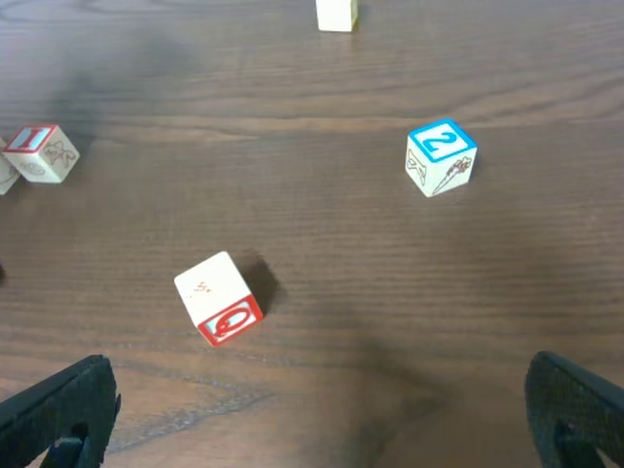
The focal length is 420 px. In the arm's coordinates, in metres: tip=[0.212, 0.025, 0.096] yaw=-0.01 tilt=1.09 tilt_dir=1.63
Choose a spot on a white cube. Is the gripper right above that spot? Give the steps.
White cube: at (441, 151)
Where the gripper would land: (347, 466)
Gap right in the image: about 0.061 m
Gap up in the image: about 0.152 m
Image right, in the arm's axes = (cos(yaw), sin(yaw)) = (cos(-0.01), sin(-0.01)) = (1.000, -0.010)
Image up, in the arm's axes = (-sin(yaw), cos(yaw)) = (0.010, 1.000)
Move = gap right * image right + gap up * image up = 0.061 * (1.000, -0.010) + 0.152 * (0.010, 1.000) = (0.063, 0.151) m
Target = tip + move = (0.212, 0.025) + (0.063, 0.151) = (0.275, 0.176) m
Distance to move = sqrt(0.063^2 + 0.151^2) = 0.164 m
Lined up (within 0.02 m)? 0.164 >= 0.02, so no
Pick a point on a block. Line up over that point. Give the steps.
Block: at (216, 294)
Where the gripper would land: (347, 466)
Gap right in the image: about -0.059 m
Gap up in the image: about 0.070 m
Image right, in the arm's axes = (cos(yaw), sin(yaw)) = (cos(-0.01), sin(-0.01)) = (1.000, -0.010)
Image up, in the arm's axes = (-sin(yaw), cos(yaw)) = (0.010, 1.000)
Move = gap right * image right + gap up * image up = -0.059 * (1.000, -0.010) + 0.070 * (0.010, 1.000) = (-0.058, 0.071) m
Target = tip + move = (0.212, 0.025) + (-0.058, 0.071) = (0.154, 0.096) m
Distance to move = sqrt((-0.058)^2 + 0.071^2) = 0.092 m
Lined up before the move (within 0.02 m)? 0.092 >= 0.02, so no
